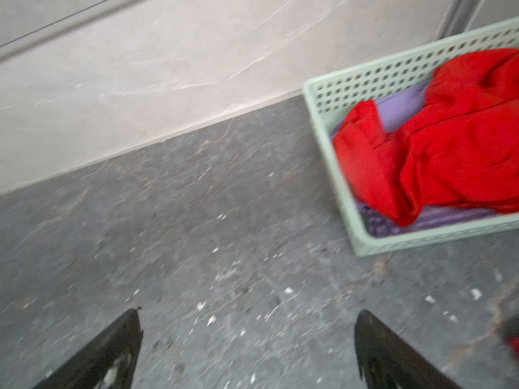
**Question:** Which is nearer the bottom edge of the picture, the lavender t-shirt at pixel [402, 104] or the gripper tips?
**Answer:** the gripper tips

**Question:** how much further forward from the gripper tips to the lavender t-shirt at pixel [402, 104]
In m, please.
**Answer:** around 0.296m

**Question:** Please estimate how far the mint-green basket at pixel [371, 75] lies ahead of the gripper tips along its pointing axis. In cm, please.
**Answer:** around 31.7cm

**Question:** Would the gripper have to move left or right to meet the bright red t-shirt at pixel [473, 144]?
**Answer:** right

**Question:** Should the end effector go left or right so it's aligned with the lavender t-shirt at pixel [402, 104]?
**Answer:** right

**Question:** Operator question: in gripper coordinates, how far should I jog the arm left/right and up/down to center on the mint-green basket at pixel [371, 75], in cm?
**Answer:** right: 19.4cm, up: 9.0cm

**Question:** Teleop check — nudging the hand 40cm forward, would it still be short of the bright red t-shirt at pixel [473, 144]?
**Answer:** nope

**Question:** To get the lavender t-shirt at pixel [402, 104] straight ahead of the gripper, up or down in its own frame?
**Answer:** up

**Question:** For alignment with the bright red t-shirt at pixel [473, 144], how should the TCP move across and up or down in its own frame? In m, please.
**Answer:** right: 0.261m, up: 0.022m

